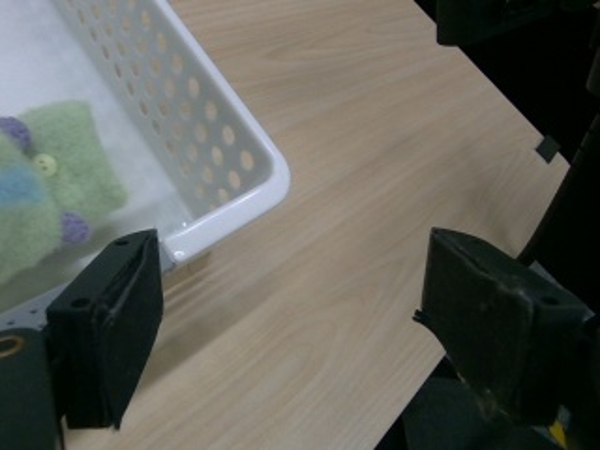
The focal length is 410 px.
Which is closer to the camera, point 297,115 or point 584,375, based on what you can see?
point 584,375

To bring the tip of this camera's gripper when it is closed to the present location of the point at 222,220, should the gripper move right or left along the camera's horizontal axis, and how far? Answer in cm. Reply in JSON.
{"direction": "left", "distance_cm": 2.7}

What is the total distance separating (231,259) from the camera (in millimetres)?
234

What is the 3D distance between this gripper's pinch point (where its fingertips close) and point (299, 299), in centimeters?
13.5

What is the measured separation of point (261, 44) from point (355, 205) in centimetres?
16.1

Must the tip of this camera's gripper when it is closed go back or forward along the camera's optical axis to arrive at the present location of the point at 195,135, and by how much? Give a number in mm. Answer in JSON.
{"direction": "forward", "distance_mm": 88}

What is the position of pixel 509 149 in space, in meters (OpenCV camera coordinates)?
(0.217, -0.080, 0.446)

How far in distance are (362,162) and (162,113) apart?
168 mm

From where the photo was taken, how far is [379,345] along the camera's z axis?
0.837ft

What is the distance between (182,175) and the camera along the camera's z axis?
0.736ft

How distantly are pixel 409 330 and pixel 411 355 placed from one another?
1.6 cm

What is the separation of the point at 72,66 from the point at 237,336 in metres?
0.20

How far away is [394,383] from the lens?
247mm

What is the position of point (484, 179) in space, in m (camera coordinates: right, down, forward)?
(0.172, -0.043, 0.398)

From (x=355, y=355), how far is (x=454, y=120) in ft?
0.93

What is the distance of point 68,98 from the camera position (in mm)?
233

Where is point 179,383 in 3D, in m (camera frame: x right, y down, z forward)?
(-0.058, 0.076, 0.190)

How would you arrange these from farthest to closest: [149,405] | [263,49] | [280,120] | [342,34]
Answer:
1. [342,34]
2. [263,49]
3. [280,120]
4. [149,405]

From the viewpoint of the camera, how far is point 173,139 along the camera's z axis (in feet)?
0.71

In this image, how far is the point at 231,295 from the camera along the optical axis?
22.4cm

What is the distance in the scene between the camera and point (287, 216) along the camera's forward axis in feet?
0.88

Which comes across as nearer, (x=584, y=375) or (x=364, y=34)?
(x=584, y=375)

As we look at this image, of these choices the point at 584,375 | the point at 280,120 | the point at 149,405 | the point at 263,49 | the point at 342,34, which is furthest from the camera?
the point at 342,34

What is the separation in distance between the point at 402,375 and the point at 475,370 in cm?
18.6

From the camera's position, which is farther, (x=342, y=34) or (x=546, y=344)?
(x=342, y=34)

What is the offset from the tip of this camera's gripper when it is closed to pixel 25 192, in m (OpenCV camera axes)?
(-0.108, -0.021, 0.038)

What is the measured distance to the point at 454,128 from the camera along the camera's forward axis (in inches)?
16.43
